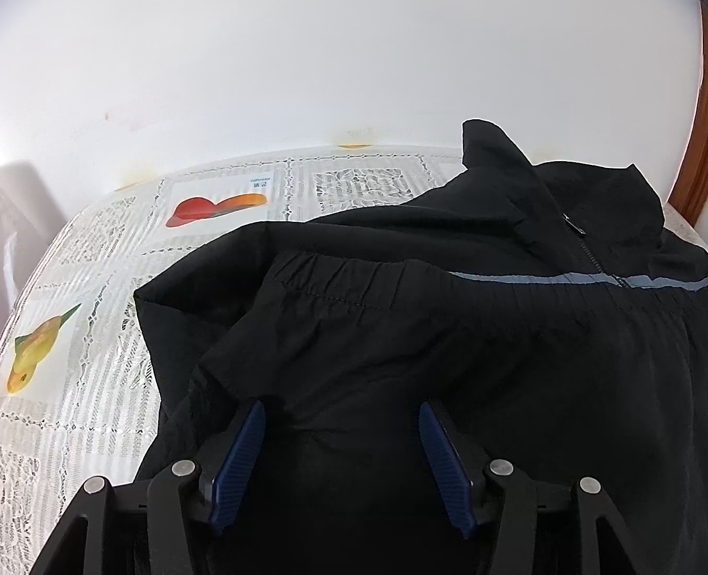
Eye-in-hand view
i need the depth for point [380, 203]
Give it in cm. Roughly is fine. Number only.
23
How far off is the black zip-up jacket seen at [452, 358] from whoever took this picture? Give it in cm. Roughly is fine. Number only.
11
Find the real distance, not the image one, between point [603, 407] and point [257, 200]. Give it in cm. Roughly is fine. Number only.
26
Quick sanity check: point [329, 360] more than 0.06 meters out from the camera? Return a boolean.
True
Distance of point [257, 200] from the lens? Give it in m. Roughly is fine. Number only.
0.24
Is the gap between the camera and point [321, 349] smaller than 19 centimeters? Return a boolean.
True
